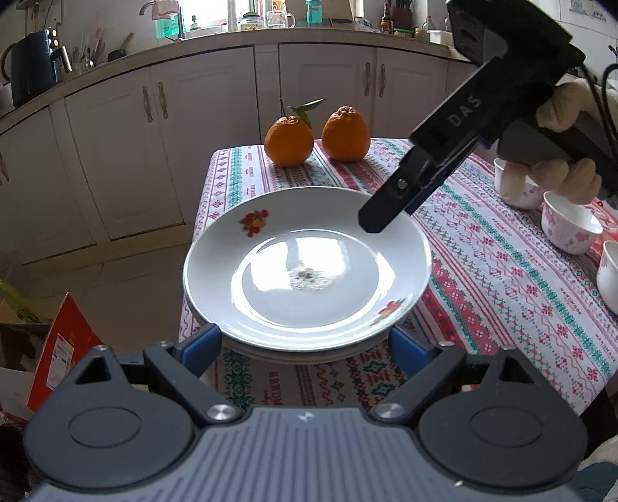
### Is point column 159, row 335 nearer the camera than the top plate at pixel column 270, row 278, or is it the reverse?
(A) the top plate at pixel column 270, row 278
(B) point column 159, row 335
A

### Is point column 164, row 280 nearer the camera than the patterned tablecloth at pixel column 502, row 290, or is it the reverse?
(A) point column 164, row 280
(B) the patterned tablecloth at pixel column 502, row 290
B

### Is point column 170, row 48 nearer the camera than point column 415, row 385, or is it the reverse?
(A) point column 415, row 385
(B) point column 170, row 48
A

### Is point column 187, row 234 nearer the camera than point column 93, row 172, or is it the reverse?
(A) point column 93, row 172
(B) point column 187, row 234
A

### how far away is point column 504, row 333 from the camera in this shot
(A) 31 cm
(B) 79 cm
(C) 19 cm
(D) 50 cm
C

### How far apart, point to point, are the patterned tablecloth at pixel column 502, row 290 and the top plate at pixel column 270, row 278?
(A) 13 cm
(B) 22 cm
B

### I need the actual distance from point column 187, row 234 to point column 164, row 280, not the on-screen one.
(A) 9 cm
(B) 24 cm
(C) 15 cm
B

